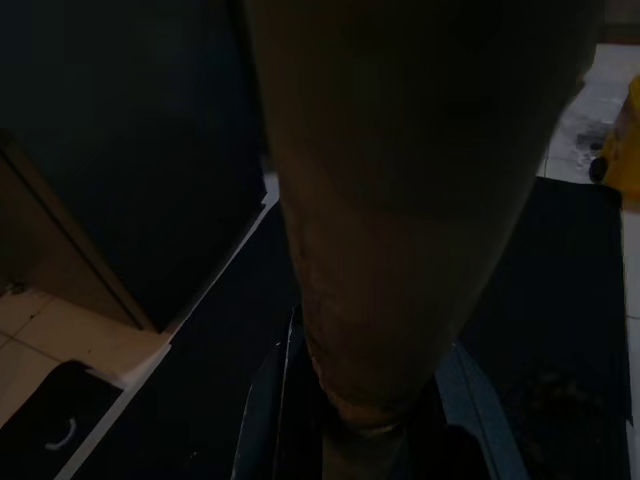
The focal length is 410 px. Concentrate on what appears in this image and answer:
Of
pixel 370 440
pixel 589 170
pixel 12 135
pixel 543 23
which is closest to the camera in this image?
pixel 543 23

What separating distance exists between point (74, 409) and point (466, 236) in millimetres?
998

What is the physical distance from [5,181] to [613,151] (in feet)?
4.31

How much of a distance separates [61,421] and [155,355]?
20.8 centimetres

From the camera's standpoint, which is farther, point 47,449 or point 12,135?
point 47,449

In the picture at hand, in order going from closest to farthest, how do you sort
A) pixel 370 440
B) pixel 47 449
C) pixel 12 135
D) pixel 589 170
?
pixel 370 440 < pixel 12 135 < pixel 47 449 < pixel 589 170

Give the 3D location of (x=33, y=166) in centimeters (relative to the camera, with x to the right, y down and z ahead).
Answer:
(-40.0, -9.4, 56.0)

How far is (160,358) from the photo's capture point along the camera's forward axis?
0.87 meters

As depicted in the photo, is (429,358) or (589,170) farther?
(589,170)

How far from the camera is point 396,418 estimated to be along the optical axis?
0.07 meters

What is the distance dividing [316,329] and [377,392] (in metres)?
0.01

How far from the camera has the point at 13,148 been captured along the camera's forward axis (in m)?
0.54

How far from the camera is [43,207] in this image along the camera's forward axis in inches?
25.19

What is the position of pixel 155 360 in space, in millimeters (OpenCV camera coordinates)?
(-359, 275, 875)

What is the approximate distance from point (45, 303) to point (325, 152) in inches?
46.02

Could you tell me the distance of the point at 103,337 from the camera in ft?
3.03

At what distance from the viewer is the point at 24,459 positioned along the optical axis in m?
0.77

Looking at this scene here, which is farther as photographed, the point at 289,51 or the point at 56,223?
the point at 56,223

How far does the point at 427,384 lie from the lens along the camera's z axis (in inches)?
2.82

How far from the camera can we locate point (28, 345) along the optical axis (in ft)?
3.01

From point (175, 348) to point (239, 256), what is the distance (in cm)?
26.7

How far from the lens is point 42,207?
640mm

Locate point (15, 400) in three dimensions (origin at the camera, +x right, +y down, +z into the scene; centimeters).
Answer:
(-63.7, 34.7, 84.1)
